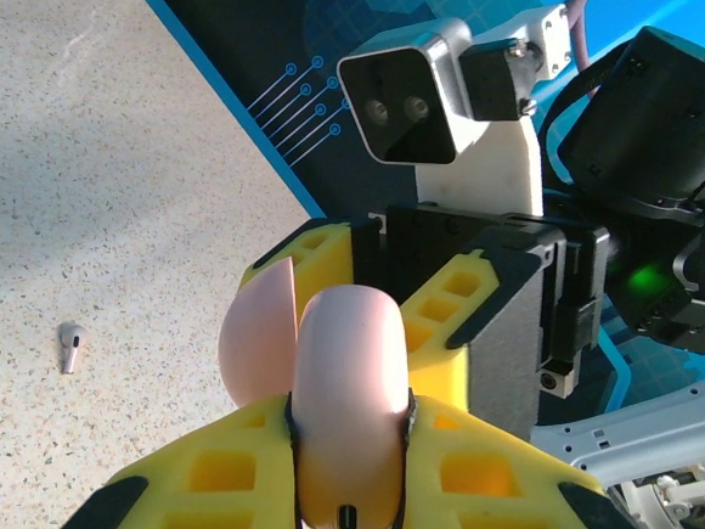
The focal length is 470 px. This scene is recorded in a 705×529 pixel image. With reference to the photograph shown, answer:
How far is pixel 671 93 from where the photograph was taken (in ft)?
0.56

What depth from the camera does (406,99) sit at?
6.07 inches

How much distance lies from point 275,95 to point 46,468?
1.941 ft

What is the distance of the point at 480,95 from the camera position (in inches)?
5.78

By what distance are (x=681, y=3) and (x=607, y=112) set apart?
526mm

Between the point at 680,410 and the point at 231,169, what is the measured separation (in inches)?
20.87

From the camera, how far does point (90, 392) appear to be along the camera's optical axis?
30.8 cm

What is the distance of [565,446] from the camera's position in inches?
17.17

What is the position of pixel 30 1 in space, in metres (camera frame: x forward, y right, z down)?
(0.455, -0.321, -0.262)

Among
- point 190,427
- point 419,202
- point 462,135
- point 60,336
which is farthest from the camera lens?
point 190,427

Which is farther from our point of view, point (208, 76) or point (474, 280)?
point (208, 76)

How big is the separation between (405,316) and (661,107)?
13.2 centimetres

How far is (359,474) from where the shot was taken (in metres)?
0.07

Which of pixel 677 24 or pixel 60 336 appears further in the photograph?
pixel 677 24

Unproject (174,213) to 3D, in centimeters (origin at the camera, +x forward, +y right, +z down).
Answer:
(46.5, -17.7, -5.1)

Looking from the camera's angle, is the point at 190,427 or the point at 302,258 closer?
the point at 302,258

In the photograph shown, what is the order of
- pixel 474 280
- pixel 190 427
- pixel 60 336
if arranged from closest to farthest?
1. pixel 474 280
2. pixel 60 336
3. pixel 190 427

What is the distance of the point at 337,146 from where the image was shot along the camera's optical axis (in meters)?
0.72

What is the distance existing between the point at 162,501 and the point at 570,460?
17.63 inches

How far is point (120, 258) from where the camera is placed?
0.38 metres

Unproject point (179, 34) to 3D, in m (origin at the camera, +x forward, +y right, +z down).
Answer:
(0.706, -0.265, -0.351)

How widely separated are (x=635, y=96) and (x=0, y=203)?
1.261ft

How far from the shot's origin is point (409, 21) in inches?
25.04
